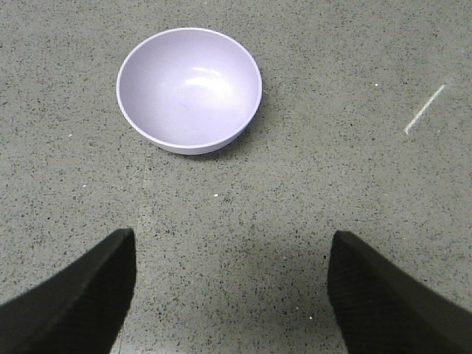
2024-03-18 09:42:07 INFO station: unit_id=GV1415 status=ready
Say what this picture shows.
An empty pale lavender bowl sits on a speckled grey surface, with two dark gripper fingers at the bottom of the view.
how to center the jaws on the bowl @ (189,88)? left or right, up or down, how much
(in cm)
Left: 4.5 centimetres and up: 0.7 centimetres.
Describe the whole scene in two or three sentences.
A pale lavender bowl rests on a speckled grey surface, towards the upper left of the view. A thin, pale streak shows on the right side. Two dark, blurry gripper fingers reach in from the bottom corners.
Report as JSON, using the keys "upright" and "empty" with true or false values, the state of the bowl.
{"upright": true, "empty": true}
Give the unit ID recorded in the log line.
The unit ID is GV1415.
